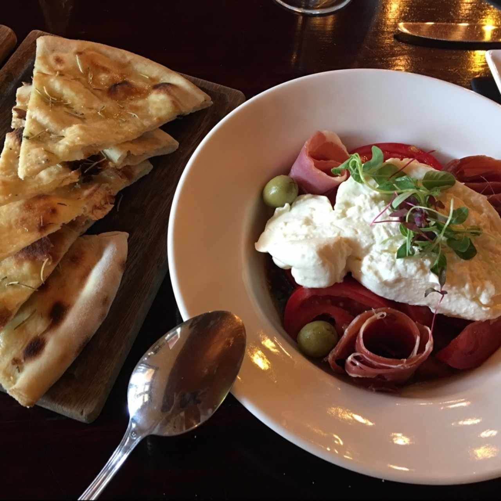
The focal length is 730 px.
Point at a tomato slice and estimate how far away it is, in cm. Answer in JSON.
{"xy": [329, 304], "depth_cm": 40.4}
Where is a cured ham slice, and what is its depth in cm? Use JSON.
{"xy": [382, 346], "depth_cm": 40.1}
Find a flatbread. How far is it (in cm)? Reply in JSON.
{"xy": [96, 100], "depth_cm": 45.8}
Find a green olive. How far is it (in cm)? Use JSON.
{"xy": [317, 338], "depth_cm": 38.8}
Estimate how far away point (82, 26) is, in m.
0.548
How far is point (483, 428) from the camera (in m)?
0.355
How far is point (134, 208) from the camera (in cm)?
45.0
